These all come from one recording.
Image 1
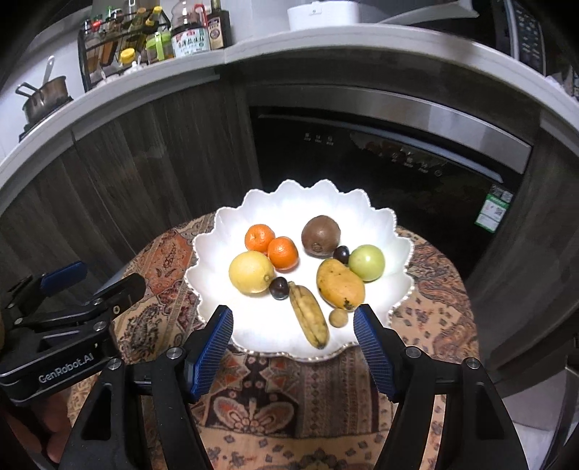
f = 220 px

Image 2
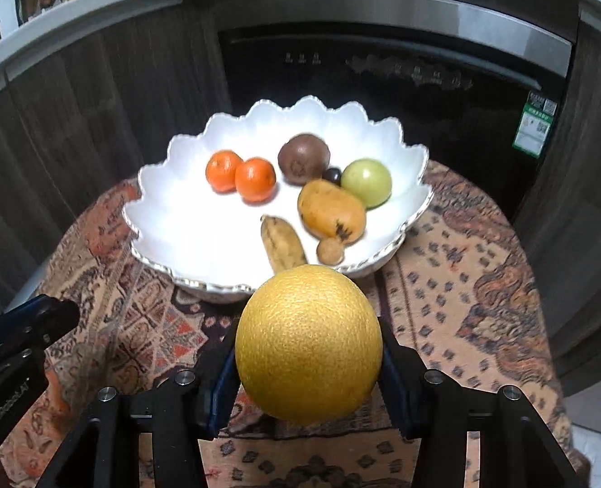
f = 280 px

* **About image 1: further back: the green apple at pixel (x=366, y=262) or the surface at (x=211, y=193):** The surface at (x=211, y=193)
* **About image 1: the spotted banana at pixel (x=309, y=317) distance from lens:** 9.2 in
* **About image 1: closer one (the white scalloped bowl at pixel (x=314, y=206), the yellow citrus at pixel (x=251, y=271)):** The yellow citrus
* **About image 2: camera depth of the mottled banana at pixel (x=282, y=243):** 8.4 in
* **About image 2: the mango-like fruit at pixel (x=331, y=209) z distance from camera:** 9.0 in
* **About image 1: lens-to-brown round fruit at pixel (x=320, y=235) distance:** 11.8 in
